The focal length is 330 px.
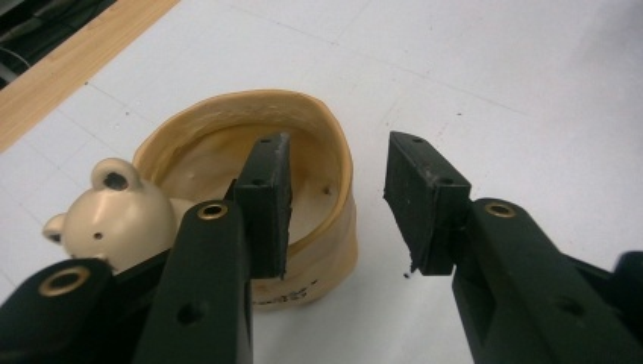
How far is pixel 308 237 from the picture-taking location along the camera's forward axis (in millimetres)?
92

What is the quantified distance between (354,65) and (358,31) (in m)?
0.035

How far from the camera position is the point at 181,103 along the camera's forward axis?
23.1cm

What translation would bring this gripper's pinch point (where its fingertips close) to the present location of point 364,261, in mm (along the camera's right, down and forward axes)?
(17, 44, 58)

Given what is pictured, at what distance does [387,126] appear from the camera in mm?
201

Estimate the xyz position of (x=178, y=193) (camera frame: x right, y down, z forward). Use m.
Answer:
(-0.059, 0.004, 0.136)

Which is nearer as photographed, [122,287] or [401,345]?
[122,287]

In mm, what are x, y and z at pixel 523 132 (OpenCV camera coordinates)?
(116, -29, 187)

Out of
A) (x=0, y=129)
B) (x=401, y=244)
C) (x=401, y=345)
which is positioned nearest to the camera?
(x=401, y=345)

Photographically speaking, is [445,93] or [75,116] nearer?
[445,93]

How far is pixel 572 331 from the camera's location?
0.048 m

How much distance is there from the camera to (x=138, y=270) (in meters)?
0.066

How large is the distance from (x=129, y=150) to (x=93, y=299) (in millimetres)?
193

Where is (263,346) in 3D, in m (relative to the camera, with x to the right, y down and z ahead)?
(-0.027, 0.077, 0.153)

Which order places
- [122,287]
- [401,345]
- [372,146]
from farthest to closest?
[372,146]
[401,345]
[122,287]

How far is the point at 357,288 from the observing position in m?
0.160

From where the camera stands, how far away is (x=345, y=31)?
0.244 meters

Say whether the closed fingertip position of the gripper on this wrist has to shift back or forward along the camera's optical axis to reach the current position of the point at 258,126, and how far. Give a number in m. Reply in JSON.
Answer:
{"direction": "forward", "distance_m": 0.027}

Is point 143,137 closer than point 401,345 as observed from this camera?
No

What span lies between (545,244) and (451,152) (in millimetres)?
129

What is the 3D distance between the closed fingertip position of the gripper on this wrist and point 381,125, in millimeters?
104

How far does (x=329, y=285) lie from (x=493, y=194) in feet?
0.325

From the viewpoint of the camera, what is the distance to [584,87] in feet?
0.644

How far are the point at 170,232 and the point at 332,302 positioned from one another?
0.326 feet

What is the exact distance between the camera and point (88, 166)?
216 mm

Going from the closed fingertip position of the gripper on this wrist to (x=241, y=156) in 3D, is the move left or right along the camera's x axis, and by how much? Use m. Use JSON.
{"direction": "left", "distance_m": 0.040}

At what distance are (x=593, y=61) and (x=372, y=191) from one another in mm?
165
